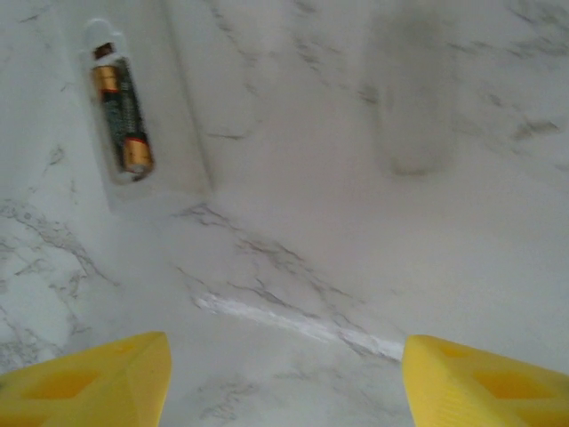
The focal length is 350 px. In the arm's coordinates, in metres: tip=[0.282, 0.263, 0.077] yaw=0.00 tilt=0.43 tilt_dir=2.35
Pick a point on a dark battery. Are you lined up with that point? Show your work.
Dark battery: pixel (137, 159)
Where the gripper would land: (332, 279)
Offset right in the picture ~ -0.077 m
Offset up in the picture ~ 0.052 m
Picture right, in the arm's axes = (cos(yaw), sin(yaw)) = (cos(0.00), sin(0.00)) = (1.000, 0.000)
Picture up, in the arm's axes = (-sin(yaw), cos(yaw)) = (0.000, 1.000)
Move = offset right * picture right + offset up * picture up = -0.077 * (1.000, 0.000) + 0.052 * (0.000, 1.000) = (-0.077, 0.052) m
New position = tip + move = (0.282, 0.263) + (-0.077, 0.052) = (0.205, 0.315) m
Distance to move = sqrt((-0.077)**2 + 0.052**2) = 0.093 m
Lined up (within 0.02 m)? 0.093 >= 0.02, so no
